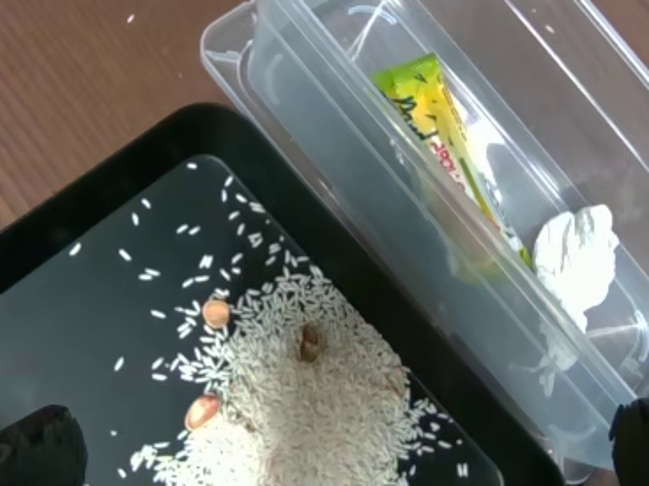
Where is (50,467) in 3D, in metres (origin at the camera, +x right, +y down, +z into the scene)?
(-0.041, 0.034, 0.088)

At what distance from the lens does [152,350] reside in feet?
0.917

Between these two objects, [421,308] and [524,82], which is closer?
[421,308]

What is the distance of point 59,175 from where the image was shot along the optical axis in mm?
289

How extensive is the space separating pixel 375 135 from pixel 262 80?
0.097 metres

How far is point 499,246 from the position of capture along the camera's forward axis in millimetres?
230

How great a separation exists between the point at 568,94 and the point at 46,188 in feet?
0.941

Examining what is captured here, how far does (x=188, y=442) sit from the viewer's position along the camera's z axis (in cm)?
27.3

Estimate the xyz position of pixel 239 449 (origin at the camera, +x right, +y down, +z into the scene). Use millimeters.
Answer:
(-41, 99, 278)

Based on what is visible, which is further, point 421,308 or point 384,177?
point 421,308

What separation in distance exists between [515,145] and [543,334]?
167mm

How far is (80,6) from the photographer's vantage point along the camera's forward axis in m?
0.315

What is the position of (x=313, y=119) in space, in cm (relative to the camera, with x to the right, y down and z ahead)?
(-0.5, -6.3, 29.5)

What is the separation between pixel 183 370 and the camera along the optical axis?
0.281 m

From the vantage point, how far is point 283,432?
285 mm

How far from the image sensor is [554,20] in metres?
0.302

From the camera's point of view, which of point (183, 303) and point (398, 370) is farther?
point (398, 370)

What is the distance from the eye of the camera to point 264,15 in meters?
0.264

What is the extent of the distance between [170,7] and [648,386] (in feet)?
1.189

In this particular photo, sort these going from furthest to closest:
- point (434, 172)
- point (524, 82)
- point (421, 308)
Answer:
point (524, 82) → point (421, 308) → point (434, 172)

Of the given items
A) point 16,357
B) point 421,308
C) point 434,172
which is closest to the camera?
point 434,172

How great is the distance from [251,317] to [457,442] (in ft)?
0.431

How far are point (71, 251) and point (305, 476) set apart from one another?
0.158m
